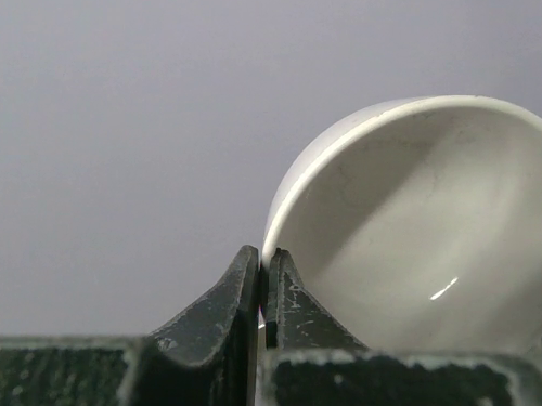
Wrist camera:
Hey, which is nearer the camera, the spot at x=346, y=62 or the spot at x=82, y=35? the spot at x=82, y=35
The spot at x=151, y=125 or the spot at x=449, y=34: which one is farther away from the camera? the spot at x=449, y=34
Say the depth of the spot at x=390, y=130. 15.3 cm
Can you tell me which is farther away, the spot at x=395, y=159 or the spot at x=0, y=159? the spot at x=0, y=159
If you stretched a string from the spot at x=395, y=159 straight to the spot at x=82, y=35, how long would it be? 29.6 cm
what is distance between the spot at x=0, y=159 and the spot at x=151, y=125 11.8 cm
